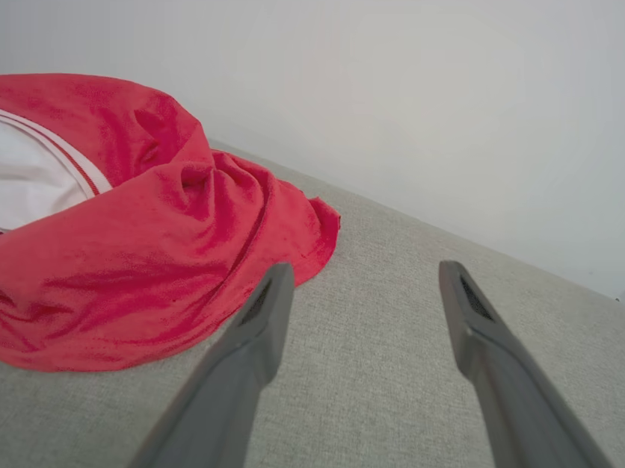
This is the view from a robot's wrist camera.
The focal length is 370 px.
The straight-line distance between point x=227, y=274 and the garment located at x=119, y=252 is 6 centimetres.
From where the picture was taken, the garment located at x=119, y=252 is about 19 centimetres away.
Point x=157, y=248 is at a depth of 20 centimetres.
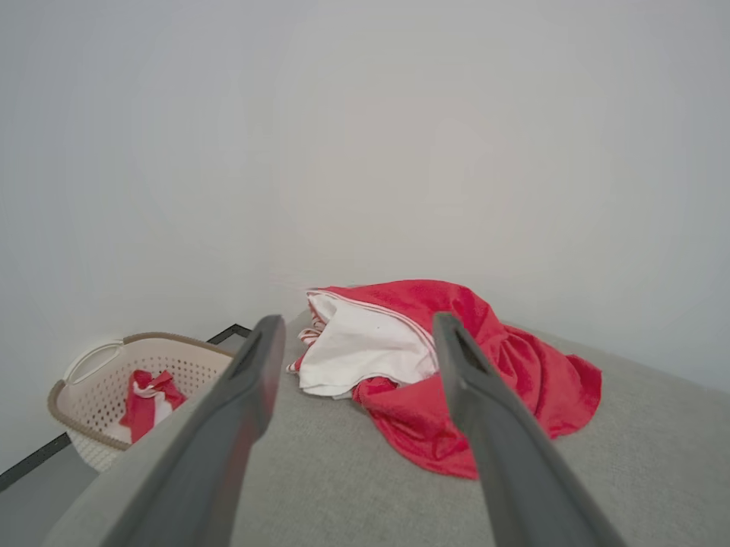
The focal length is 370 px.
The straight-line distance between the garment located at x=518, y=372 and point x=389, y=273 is 41 centimetres.
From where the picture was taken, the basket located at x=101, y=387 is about 63 centimetres away.
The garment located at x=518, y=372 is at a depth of 32 centimetres.
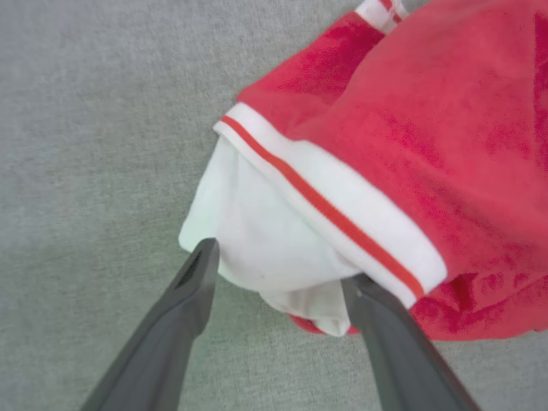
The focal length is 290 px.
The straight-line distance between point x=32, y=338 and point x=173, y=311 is 11 centimetres.
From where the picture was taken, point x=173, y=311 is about 7 centimetres away.
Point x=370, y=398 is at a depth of 14 centimetres.
